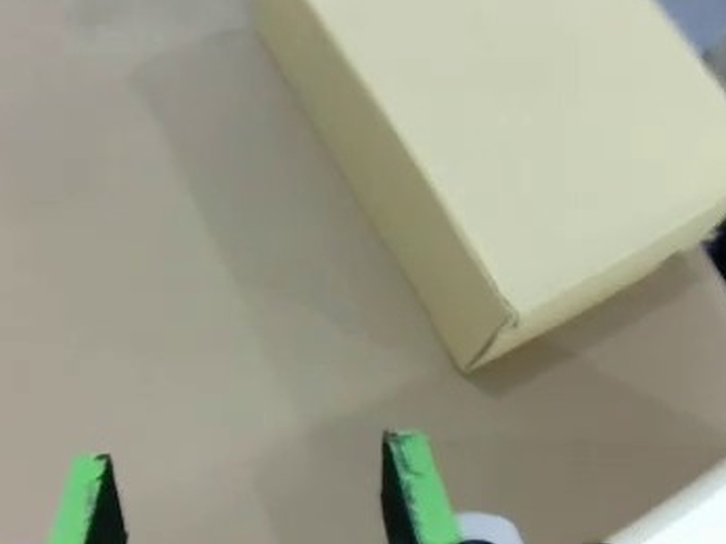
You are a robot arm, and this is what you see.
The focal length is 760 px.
The distance from the camera to the point at (53,442) is 46 centimetres.
Depth comparison of the point at (645,218) and the point at (379,344): the farther is the point at (379,344).
The camera sees the point at (406,7) at a depth of 46 centimetres.
The point at (107,197) appears at a camera distance of 53 centimetres.
The image puts the point at (101,377) at a depth of 48 centimetres.
